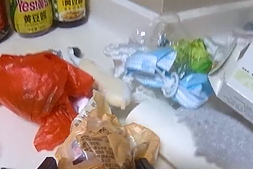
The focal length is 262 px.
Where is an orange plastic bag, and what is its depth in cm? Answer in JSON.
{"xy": [30, 88], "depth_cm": 22.1}
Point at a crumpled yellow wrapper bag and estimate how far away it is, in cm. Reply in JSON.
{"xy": [104, 162], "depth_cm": 13.5}
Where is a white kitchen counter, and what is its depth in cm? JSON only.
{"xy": [6, 130], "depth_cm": 25.5}
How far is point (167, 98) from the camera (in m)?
0.233
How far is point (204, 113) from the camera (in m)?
0.212
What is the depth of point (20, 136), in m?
0.249
